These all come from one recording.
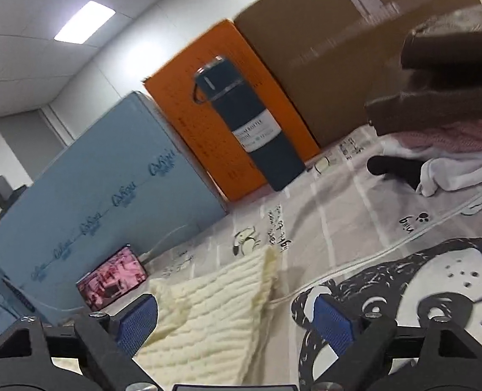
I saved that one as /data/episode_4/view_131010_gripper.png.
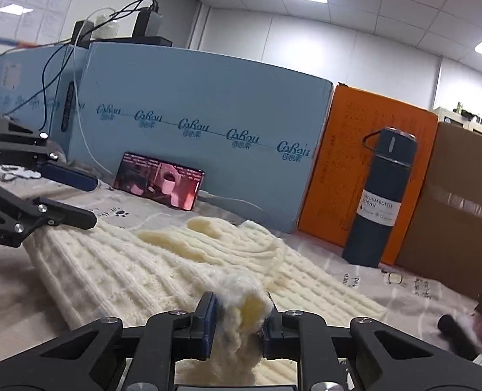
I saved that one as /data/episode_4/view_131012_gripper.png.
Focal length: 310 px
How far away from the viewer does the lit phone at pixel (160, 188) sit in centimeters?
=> About 53.2 centimetres.
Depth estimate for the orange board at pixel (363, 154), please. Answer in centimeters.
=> About 53.4 centimetres.
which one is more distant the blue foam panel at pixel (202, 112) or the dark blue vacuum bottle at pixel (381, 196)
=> The blue foam panel.
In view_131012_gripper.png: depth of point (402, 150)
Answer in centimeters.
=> About 42.6 centimetres.
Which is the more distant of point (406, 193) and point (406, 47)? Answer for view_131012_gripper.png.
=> Point (406, 47).
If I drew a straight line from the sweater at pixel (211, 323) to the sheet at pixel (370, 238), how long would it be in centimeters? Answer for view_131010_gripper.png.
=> About 15.1 centimetres.
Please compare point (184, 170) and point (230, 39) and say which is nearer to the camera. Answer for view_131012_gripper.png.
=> Point (184, 170).
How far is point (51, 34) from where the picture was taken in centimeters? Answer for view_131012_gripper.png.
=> About 213.9 centimetres.
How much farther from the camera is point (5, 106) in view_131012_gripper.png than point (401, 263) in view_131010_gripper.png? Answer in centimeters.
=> 49.9 centimetres.
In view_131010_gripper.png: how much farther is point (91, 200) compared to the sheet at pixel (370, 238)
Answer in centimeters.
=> About 28.6 centimetres.
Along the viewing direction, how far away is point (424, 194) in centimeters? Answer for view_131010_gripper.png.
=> About 23.6 centimetres.
